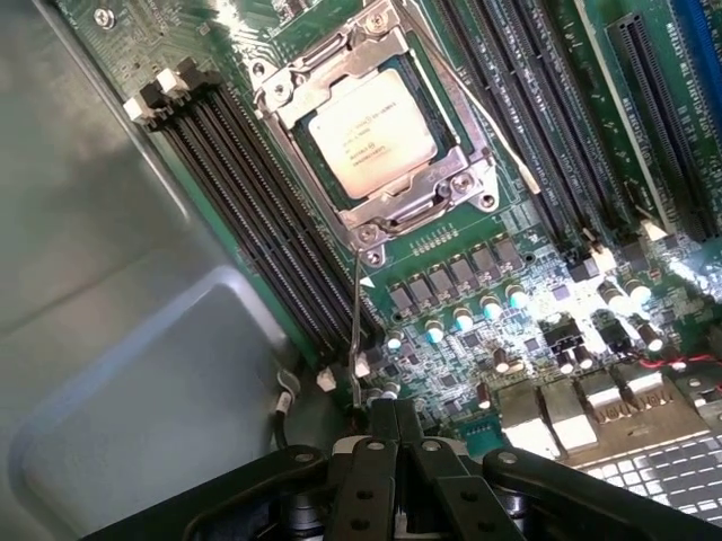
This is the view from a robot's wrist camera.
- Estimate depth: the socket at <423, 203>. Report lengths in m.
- It's 0.187 m away.
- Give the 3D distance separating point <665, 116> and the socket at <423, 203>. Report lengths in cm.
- 9.3 cm or so.
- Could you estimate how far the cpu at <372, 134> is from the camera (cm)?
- 17.9 cm or so.
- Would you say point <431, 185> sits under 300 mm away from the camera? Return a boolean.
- True
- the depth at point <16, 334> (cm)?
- Estimated at 12.1 cm.
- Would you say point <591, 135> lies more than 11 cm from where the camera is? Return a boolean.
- True
